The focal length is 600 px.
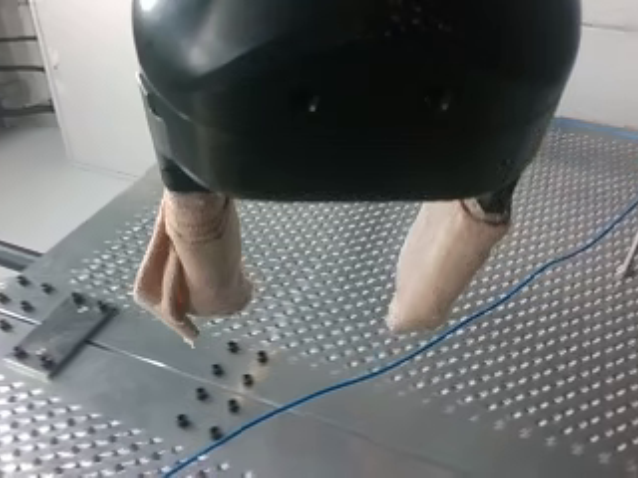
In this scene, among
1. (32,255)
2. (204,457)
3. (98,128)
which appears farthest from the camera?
(98,128)

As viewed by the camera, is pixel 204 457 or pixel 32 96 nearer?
pixel 204 457

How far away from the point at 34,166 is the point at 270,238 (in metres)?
1.803

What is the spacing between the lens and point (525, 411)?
1.673ft

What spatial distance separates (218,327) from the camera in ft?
1.886

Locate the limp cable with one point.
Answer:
[327, 391]

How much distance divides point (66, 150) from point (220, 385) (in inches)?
73.55

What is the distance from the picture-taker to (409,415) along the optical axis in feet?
1.644

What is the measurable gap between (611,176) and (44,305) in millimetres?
733

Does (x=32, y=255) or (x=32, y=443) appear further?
(x=32, y=255)

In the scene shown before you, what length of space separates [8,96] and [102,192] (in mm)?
733

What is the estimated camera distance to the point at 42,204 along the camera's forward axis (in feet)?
6.534

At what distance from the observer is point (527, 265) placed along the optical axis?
67.5 centimetres

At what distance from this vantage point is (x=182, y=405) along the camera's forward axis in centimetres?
49.7

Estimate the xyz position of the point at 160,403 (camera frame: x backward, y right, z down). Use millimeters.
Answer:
(-498, -133, 138)

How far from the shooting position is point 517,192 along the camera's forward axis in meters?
0.803

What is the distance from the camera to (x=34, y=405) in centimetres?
49.0

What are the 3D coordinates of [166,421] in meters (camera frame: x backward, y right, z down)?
(-0.484, -0.124, 0.149)
